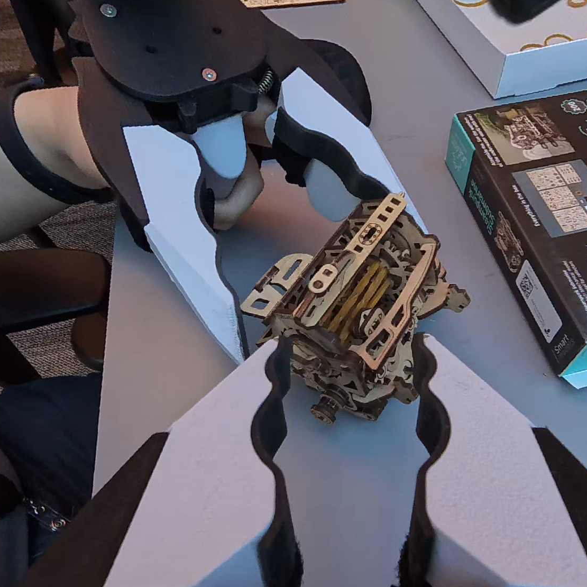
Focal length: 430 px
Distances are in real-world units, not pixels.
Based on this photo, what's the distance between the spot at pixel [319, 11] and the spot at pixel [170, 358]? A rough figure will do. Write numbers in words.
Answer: Thirty-nine centimetres
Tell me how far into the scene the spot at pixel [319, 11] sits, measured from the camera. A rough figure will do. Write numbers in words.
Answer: Forty-eight centimetres
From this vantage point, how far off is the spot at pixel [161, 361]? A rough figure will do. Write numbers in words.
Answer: Twenty-six centimetres
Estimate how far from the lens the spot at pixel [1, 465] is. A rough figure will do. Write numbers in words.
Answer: Thirty-three centimetres
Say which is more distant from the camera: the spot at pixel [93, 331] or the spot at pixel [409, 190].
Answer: The spot at pixel [93, 331]
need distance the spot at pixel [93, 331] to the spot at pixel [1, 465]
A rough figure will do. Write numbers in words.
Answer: Eighty-eight centimetres
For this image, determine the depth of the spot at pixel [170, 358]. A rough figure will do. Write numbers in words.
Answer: Twenty-six centimetres
